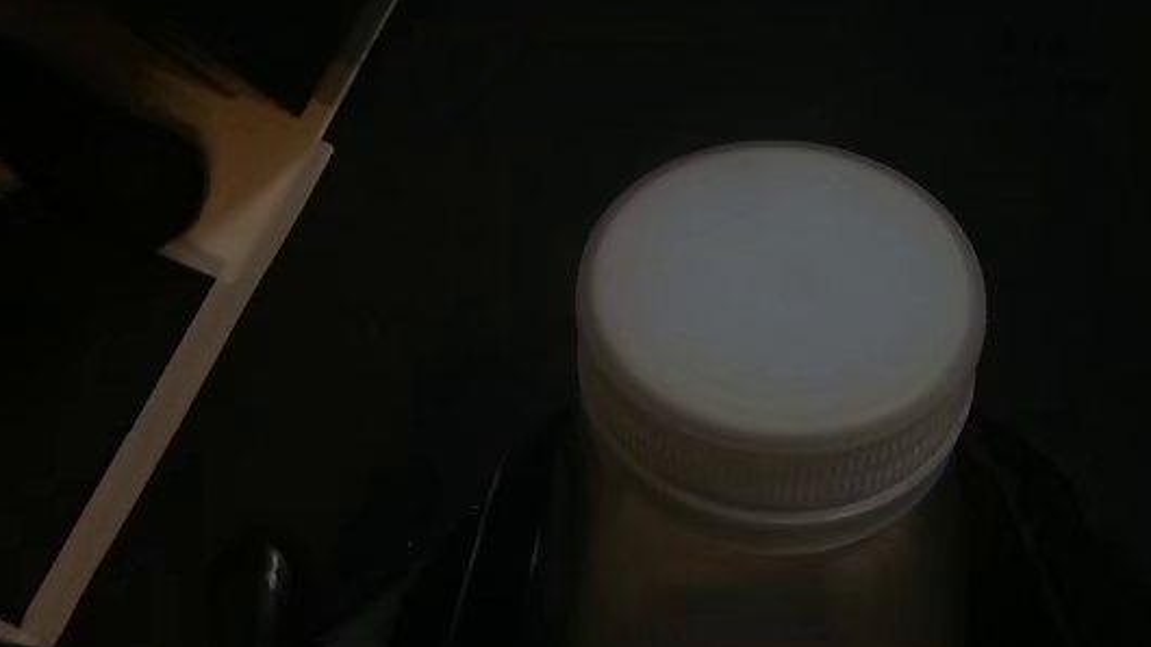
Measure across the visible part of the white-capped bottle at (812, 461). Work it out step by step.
True size: about 3.0 cm
Endpoints: (590, 460), (946, 462)
Apparent size = sqrt((946 - 590)^2 + (462 - 460)^2) = 356 px
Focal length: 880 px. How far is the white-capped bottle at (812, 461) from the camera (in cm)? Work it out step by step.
Distance = focal length * true size / apparent size = 880 * 3.0 / 356 = 7.4 cm
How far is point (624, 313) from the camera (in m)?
0.07
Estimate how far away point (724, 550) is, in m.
0.07
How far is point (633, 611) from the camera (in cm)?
7.7
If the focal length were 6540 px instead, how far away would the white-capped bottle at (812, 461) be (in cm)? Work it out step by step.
Distance = focal length * true size / apparent size = 6540 * 3.0 / 356 = 55.1 cm
